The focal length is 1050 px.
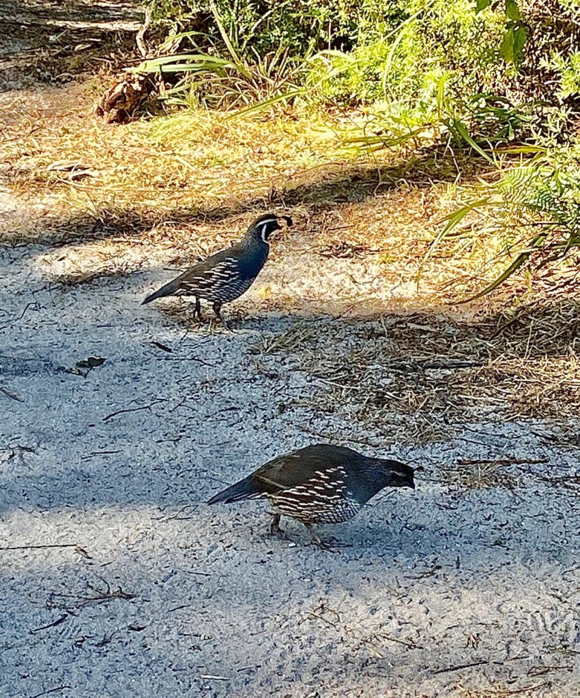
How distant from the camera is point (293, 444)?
15.2 feet

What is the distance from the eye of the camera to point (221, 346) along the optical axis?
5.54m

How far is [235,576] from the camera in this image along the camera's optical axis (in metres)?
3.80

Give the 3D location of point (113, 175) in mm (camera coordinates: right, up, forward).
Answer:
(-1271, 1251, 7594)

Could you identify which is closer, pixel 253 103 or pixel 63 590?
pixel 63 590

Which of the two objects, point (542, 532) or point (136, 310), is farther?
point (136, 310)

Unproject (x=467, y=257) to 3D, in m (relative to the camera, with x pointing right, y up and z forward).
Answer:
(1.07, 0.55, 6.34)

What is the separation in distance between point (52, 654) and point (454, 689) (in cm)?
130

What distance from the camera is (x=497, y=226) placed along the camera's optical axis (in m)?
6.54

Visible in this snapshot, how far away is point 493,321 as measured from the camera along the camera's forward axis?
224 inches

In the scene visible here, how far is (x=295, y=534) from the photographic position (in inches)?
161

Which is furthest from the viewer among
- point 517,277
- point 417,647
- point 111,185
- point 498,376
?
point 111,185

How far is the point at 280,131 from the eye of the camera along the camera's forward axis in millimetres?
8047

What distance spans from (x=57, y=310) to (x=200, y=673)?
3.04 meters

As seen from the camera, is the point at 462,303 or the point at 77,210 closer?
the point at 462,303

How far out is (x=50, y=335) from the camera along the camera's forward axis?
18.6 feet

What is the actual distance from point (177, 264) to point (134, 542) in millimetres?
2766

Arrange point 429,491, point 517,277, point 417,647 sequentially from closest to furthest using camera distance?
point 417,647
point 429,491
point 517,277

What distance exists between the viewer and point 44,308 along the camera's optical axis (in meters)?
5.96

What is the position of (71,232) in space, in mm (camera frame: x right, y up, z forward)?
(-1418, 761, 6855)

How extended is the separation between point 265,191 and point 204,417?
2782mm

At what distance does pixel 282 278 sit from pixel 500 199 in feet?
4.97

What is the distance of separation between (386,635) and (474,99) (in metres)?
4.56
